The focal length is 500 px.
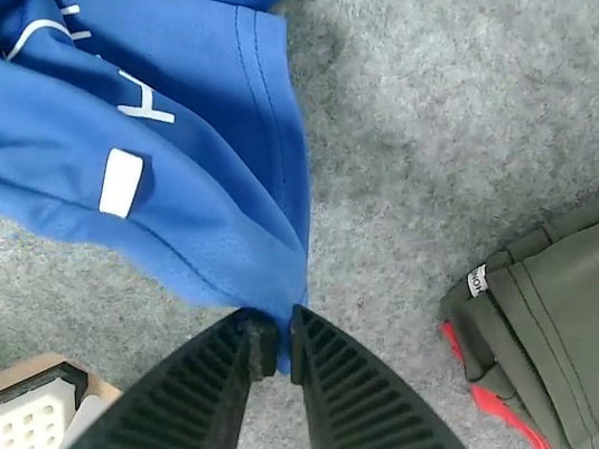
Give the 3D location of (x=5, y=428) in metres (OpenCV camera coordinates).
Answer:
(-0.140, 0.097, 0.242)

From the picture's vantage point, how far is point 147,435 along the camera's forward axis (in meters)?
0.085

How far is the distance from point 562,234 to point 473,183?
0.153 ft

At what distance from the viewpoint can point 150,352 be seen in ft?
0.828

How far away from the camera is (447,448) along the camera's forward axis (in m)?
0.082

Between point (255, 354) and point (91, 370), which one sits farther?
point (91, 370)

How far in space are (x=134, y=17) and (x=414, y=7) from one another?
117 millimetres

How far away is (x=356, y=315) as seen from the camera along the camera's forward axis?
25.9 cm

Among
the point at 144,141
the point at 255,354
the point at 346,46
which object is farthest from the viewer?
the point at 346,46

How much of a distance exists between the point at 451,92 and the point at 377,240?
0.077 metres

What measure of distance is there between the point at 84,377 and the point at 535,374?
220mm

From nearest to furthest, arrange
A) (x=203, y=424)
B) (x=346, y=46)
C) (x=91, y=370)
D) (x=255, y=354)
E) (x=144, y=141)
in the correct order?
1. (x=203, y=424)
2. (x=255, y=354)
3. (x=144, y=141)
4. (x=346, y=46)
5. (x=91, y=370)

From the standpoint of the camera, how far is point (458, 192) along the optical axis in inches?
9.63

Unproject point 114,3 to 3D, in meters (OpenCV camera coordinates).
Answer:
(-0.065, -0.078, 0.184)

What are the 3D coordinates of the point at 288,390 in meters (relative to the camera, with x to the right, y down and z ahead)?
(-0.006, 0.088, 0.267)

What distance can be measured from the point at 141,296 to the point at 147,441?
172 mm

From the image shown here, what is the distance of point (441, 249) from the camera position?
0.828 feet

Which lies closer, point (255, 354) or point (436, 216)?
point (255, 354)

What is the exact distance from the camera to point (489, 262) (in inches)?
9.44

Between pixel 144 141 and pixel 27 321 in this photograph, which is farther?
pixel 27 321

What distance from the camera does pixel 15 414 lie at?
0.242 meters

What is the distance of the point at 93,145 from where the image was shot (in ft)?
0.491

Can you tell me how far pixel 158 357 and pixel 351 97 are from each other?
0.515 ft
